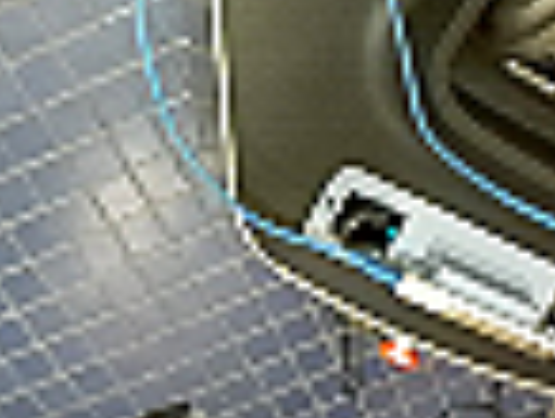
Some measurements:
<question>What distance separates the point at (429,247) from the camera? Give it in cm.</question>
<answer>41.6</answer>
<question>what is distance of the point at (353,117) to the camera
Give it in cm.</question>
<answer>38.6</answer>
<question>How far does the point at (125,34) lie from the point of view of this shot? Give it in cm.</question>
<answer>68.6</answer>
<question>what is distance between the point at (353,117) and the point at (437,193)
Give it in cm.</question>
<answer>7.1</answer>
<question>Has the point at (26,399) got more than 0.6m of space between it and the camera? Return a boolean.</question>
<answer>true</answer>
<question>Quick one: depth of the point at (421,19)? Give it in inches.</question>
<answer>14.2</answer>
